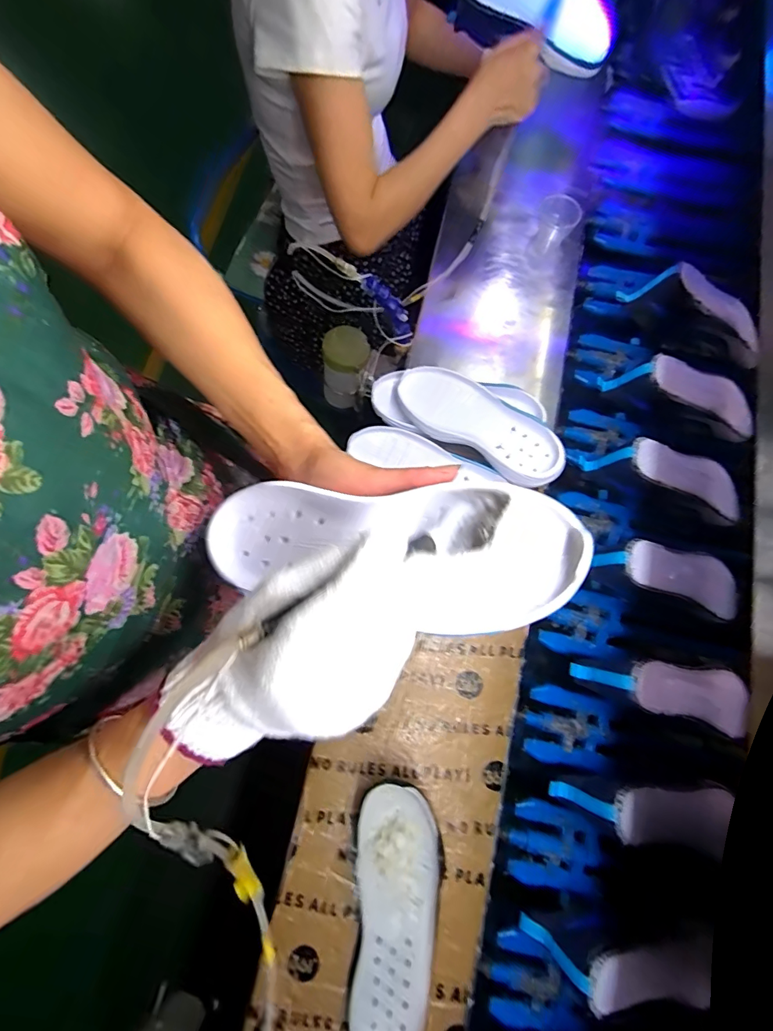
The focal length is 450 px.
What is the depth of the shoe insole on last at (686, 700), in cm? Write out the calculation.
Opposite edges: (632, 674), (748, 710)
Physical size: about 14.8 cm
Size in the image = sqrt((748 - 632)^2 + (710 - 674)^2) = 121 px
Depth = focal length * physical size / size in the image = 450 * 14.8 / 121 = 55.0 cm
